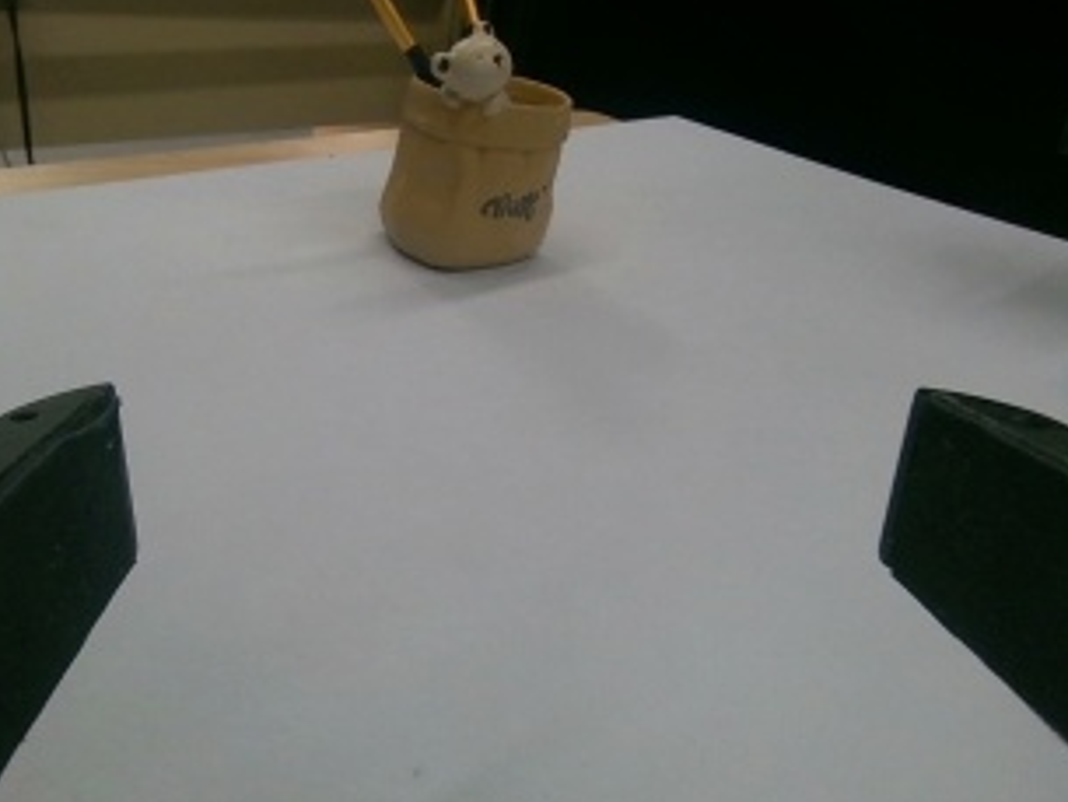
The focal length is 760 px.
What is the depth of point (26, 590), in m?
0.07
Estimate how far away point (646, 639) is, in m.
0.19
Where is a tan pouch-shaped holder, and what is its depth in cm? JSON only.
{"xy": [467, 197], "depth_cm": 34.1}
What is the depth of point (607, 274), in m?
0.38
